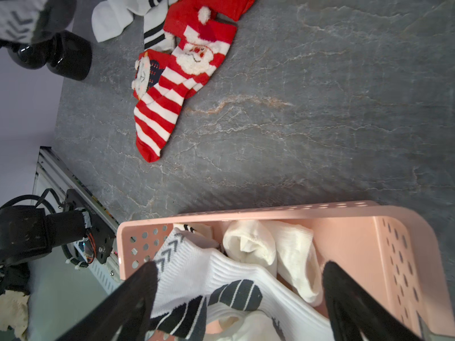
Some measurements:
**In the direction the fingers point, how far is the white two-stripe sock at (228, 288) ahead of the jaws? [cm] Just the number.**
5.3

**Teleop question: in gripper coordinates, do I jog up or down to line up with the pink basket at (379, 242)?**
down

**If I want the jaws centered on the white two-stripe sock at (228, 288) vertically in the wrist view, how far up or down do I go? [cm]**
9.2 down

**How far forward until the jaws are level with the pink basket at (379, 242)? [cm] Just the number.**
6.9

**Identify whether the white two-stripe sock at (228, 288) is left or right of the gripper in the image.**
left

